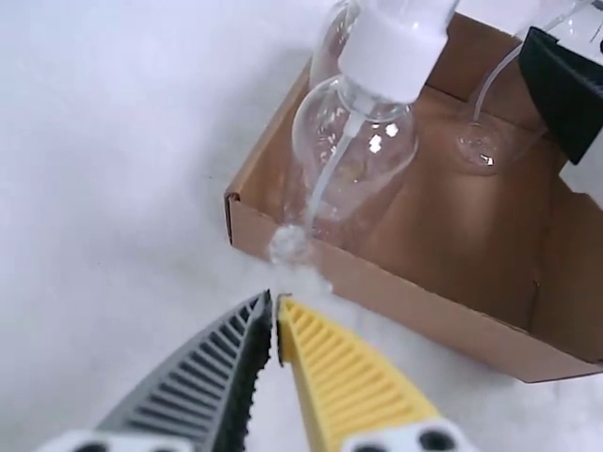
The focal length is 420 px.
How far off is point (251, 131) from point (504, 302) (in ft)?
0.526

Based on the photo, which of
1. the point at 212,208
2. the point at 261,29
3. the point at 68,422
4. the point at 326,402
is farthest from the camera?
the point at 261,29

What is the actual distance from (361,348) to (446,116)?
0.199m

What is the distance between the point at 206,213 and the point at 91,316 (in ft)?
0.227

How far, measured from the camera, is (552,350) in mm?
155

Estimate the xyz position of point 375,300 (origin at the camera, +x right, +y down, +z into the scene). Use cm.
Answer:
(3.3, 3.3, 19.0)

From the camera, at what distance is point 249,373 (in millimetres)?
104

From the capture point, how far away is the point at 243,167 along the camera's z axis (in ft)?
0.578

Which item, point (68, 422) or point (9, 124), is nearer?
point (68, 422)

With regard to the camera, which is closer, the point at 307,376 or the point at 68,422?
the point at 307,376

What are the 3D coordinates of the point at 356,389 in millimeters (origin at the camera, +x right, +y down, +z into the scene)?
(12, 35, 93)

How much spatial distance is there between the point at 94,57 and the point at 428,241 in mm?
214

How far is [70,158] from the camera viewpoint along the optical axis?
0.216m

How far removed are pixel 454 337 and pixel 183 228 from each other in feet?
0.446

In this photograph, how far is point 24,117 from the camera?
22.3 cm

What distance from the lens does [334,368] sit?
99mm

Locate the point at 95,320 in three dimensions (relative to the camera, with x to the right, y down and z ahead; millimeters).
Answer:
(-90, 40, 186)

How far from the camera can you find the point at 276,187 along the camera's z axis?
0.714ft

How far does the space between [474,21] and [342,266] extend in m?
0.159

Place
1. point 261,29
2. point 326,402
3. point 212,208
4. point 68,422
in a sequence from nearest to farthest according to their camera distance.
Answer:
point 326,402
point 68,422
point 212,208
point 261,29

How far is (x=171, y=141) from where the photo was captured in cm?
22.7

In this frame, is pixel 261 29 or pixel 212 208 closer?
pixel 212 208

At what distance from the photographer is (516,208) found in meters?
0.240
